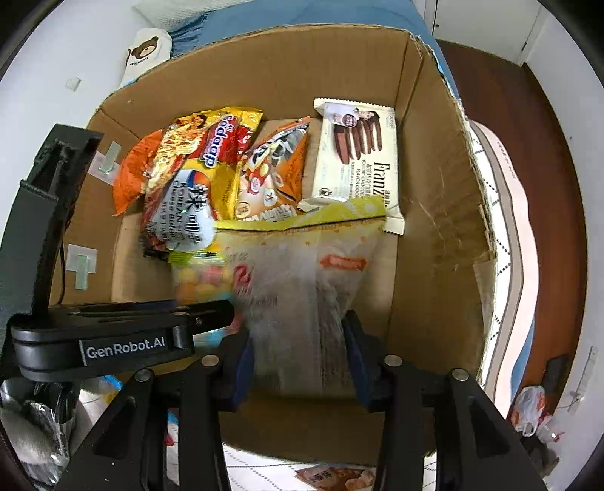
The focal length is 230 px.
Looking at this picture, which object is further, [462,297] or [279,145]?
[279,145]

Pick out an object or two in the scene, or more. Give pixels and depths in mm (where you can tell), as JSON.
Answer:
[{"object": "Franzzi wafer pack", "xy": [359, 151], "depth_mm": 159}, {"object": "yellow-topped clear snack bag", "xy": [310, 283]}, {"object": "box", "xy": [434, 227], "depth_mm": 114}, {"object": "gumballs", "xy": [200, 280], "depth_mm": 184}]

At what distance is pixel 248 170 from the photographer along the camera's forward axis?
0.179 metres

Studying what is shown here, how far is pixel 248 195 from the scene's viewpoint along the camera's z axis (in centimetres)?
17.9

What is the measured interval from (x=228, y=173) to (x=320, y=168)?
0.084m

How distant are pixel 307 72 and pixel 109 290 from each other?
32.6 centimetres

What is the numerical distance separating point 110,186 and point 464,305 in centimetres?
35.3

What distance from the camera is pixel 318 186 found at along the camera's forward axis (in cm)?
15.8

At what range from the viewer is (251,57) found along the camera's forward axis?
0.435 feet

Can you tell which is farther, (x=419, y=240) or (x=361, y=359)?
(x=419, y=240)

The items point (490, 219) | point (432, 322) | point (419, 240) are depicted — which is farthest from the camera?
point (419, 240)

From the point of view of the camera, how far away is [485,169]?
0.586 feet

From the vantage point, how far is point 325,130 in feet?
0.532

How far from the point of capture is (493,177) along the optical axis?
17.6cm

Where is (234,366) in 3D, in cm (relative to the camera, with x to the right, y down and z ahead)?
(-2.4, 4.0, 7.5)

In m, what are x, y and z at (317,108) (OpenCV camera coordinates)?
(0.015, -0.131, 0.179)

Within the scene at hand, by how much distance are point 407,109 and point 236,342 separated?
0.631 feet

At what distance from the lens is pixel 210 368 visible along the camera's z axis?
2.75 inches
